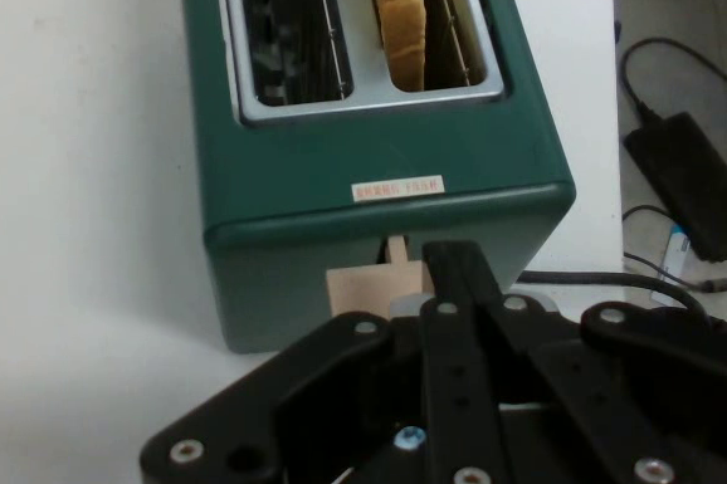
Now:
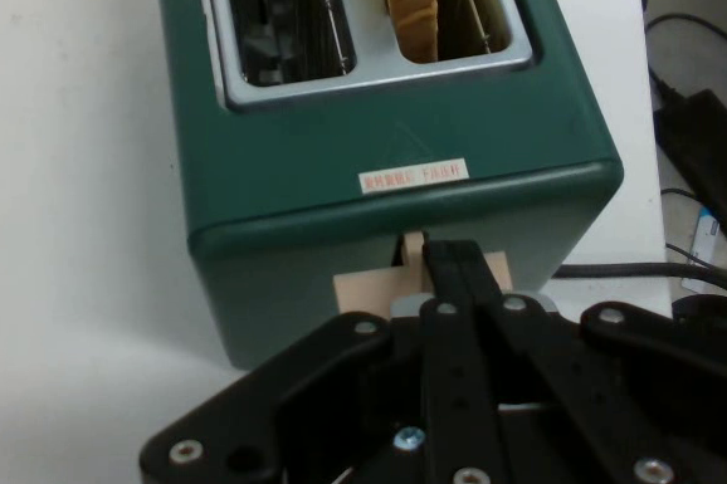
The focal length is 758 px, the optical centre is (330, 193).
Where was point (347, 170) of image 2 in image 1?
[342, 180]
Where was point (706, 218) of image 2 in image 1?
[677, 235]
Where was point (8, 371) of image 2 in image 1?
[24, 347]
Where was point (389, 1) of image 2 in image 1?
[383, 38]
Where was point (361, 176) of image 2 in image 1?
[353, 186]
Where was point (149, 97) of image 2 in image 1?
[160, 102]
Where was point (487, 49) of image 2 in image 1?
[467, 81]
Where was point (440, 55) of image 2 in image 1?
[426, 85]
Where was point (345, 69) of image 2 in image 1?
[343, 93]
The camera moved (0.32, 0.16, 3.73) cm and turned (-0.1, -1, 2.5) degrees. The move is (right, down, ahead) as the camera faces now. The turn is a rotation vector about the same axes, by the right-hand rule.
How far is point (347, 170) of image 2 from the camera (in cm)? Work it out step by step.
Match in image 1: (342, 180)
Lens distortion: small
Without the rotation = (342, 180) rotated by (0.1, 1, -2.5) degrees = (355, 178)
Parallax in x = 355 - 347 = 8 px, too small to triangulate
Estimated depth: about 21.2 cm
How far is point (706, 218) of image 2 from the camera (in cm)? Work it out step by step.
Match in image 1: (677, 235)
Lens distortion: small
Without the rotation = (677, 235) rotated by (0.1, 1, -2.5) degrees = (695, 218)
Parallax in x = 695 - 706 = -11 px
Pixels from centre = 695 - 330 = 365 px
Depth = (focal length * move right - pixels from centre * move ahead) / parallax = (758 * 0.32 - 365 * 3.73) / (-11) = (242.56 - 1361.45) / (-11) = -1118.89 / (-11) = 101.7 cm
